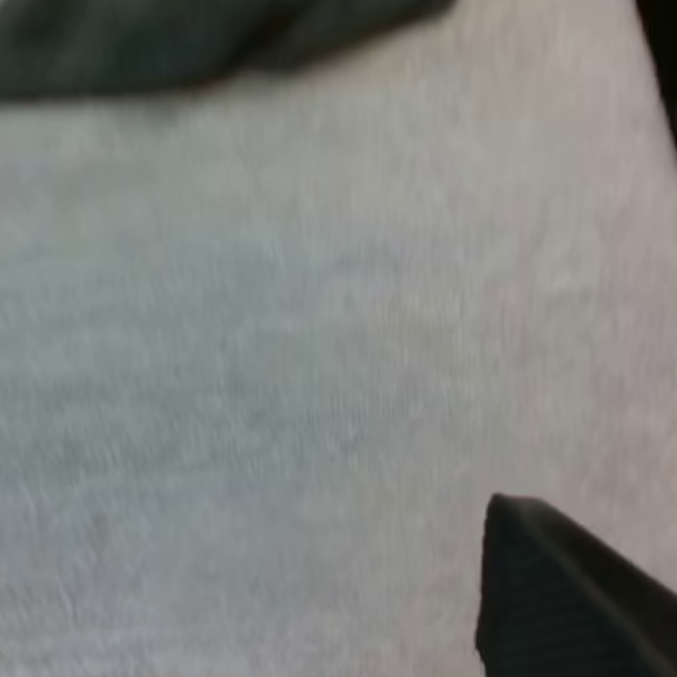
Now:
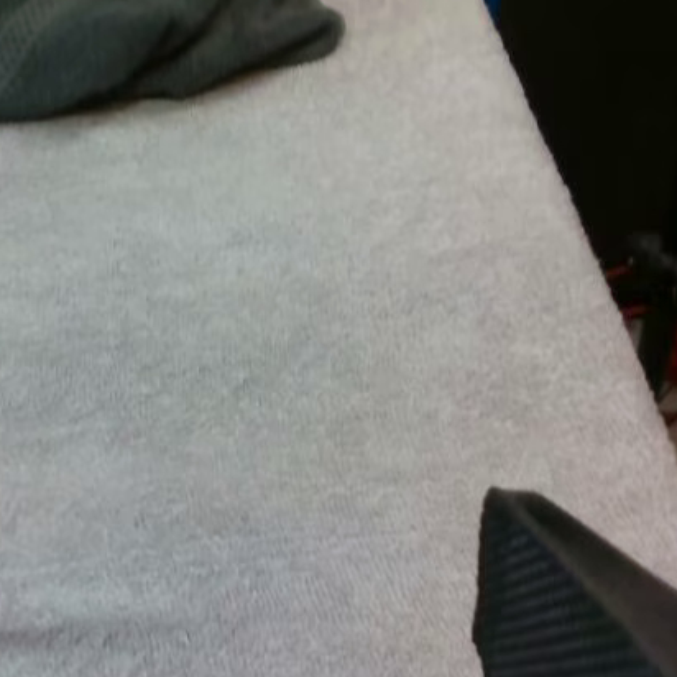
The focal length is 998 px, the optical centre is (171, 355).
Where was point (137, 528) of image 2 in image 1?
[253, 596]
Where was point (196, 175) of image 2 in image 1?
[301, 176]
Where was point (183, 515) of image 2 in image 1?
[296, 585]
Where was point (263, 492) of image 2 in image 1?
[373, 566]
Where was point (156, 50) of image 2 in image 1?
[259, 27]
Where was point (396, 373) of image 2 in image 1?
[506, 439]
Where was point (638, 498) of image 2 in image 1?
out of view
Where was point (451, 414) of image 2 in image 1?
[558, 491]
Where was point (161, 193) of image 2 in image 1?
[266, 198]
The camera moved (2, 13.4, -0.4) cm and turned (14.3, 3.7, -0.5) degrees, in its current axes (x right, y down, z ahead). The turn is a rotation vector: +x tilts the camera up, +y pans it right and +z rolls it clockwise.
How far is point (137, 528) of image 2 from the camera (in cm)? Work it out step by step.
Match in image 1: (253, 596)
Lens distortion: small
Corrected for the turn = (253, 596) rotated by (-14.3, -3.7, 0.5) degrees = (189, 882)
Disparity in y = 882 - 528 = 354 px
Pixels from centre = 882 - 355 = 527 px
Depth = (focal length * move down - pixels from centre * move ahead) / disparity = (998 * 13.4 - 527 * (-0.4)) / 354 = (13373.2 - (-210.8)) / 354 = 13584 / 354 = 38.4 cm
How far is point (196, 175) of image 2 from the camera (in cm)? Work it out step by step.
Match in image 1: (301, 176)
Lens distortion: small
Corrected for the turn = (301, 176) rotated by (-14.3, -3.7, 0.5) degrees = (235, 428)
Disparity in y = 428 - 175 = 253 px
Pixels from centre = 428 - 355 = 73 px
Depth = (focal length * move down - pixels from centre * move ahead) / disparity = (998 * 13.4 - 73 * (-0.4)) / 253 = (13373.2 - (-29.2)) / 253 = 13402.4 / 253 = 53.0 cm
